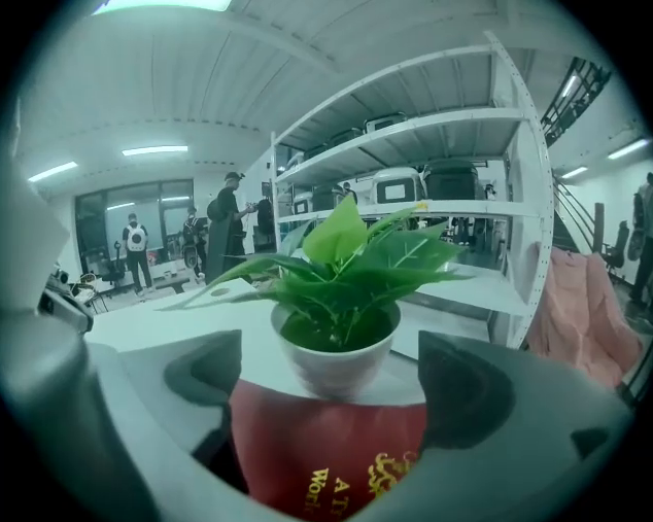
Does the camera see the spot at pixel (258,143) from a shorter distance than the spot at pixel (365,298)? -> No.
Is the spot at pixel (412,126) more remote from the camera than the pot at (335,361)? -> Yes.
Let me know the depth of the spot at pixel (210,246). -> About 86.7 cm.
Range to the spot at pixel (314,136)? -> About 127.3 cm.
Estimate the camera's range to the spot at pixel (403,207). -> About 70.4 cm.
